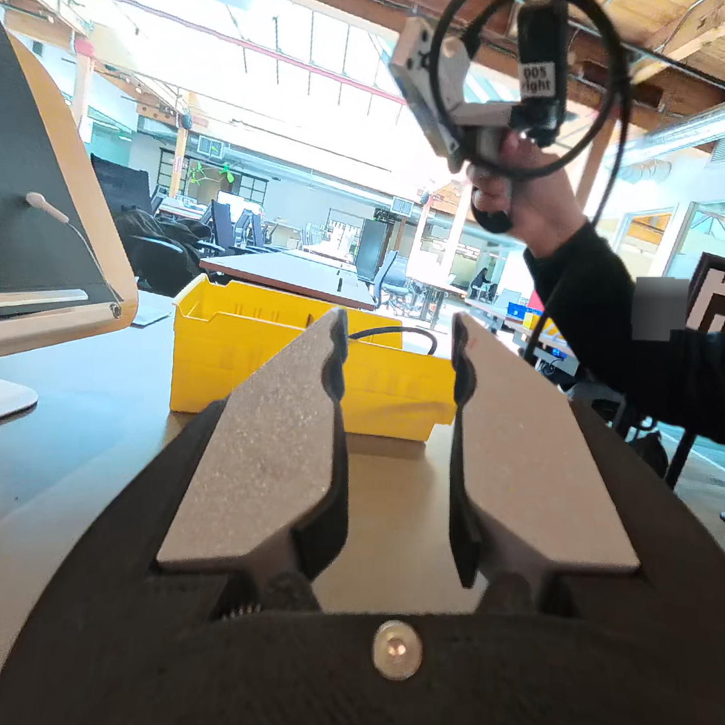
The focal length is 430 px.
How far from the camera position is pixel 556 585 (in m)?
0.061

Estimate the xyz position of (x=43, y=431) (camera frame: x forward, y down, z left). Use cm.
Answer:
(33.5, 4.8, 22.7)

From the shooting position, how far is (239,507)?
0.241ft

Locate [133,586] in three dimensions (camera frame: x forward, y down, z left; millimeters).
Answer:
(64, 31, 31)

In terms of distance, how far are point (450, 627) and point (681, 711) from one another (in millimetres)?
25

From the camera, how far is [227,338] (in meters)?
0.390

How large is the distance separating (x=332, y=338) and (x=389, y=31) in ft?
15.549

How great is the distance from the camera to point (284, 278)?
6.473ft

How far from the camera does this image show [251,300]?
57.9 centimetres

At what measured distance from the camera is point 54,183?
1.137 ft

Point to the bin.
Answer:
(245,361)

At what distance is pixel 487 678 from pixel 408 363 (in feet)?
1.270

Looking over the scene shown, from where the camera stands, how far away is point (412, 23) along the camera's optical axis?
0.922 ft

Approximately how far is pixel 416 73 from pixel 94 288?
29.4 cm

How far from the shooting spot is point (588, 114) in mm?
4091
